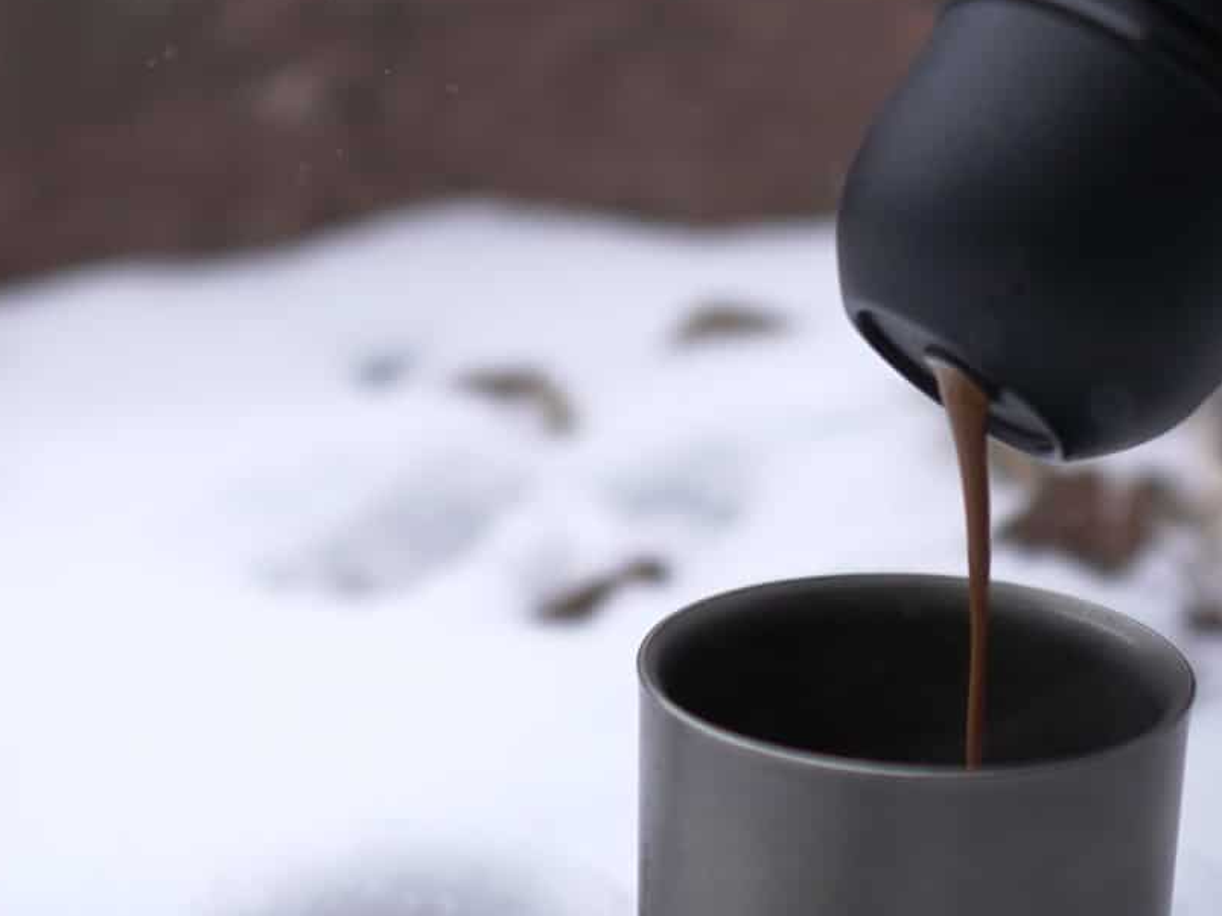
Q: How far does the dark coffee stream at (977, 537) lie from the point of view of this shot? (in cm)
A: Maybe 50.5 cm.
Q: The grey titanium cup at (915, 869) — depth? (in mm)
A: Around 471 mm.
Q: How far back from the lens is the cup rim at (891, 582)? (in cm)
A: 54.0 cm, roughly.
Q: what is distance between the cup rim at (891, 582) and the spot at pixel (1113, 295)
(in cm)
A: ~9.9 cm
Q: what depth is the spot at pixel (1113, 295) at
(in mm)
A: Roughly 455 mm from the viewpoint.
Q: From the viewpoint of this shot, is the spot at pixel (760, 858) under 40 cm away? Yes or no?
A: No.
